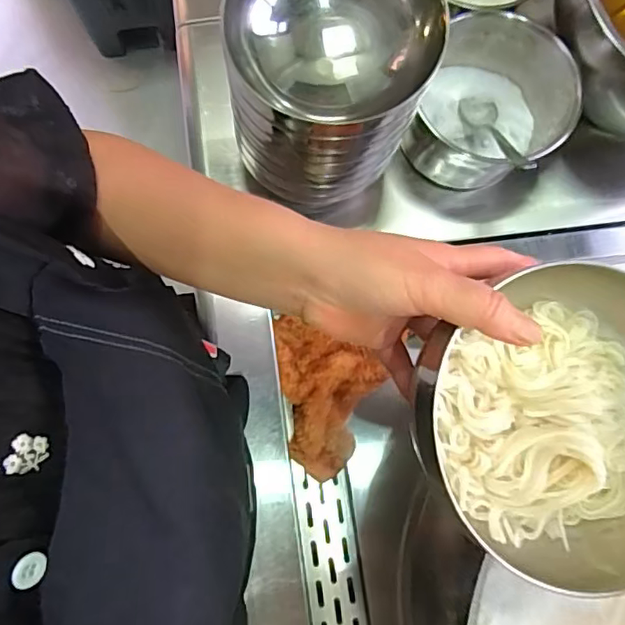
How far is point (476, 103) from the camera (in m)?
0.487
